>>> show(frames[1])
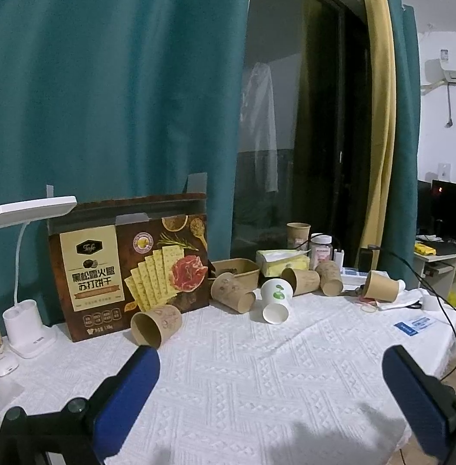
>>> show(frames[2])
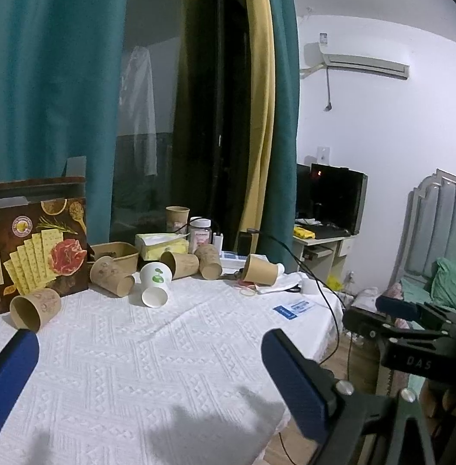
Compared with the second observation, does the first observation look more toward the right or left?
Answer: left
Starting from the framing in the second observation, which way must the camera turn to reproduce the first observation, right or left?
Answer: left
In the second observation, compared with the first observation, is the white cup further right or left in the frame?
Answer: left
